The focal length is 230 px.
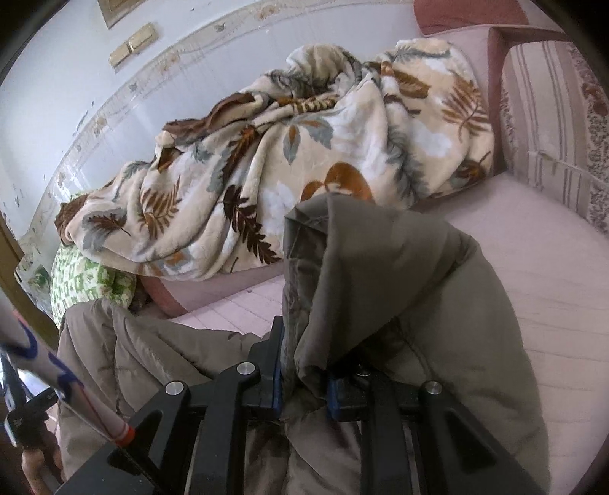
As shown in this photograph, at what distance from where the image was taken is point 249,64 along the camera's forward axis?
435 mm

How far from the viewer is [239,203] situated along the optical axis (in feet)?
1.16

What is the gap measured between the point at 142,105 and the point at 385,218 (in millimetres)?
751

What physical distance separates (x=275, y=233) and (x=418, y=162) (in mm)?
249

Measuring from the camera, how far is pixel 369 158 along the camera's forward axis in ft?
1.00

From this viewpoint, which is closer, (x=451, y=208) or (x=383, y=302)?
(x=383, y=302)

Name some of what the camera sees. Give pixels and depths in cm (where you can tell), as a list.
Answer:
- leaf-print blanket (286, 160): 34.4 cm
- striped cushion (552, 152)
- jacket (381, 274): 6.7 cm

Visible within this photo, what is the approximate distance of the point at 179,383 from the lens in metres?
0.07

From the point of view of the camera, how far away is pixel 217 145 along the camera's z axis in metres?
0.37

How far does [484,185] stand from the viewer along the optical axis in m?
0.34

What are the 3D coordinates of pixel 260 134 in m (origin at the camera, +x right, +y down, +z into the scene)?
(-0.069, -0.218, 0.350)

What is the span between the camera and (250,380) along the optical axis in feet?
0.23

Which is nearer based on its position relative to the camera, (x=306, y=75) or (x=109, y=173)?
(x=306, y=75)

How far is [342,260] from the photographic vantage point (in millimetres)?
67

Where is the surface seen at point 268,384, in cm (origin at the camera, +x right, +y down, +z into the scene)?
(-1.1, 4.1, 7.0)

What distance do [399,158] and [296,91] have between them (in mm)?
271

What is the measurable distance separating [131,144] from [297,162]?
56.7cm

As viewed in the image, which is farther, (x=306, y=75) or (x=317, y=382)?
(x=306, y=75)
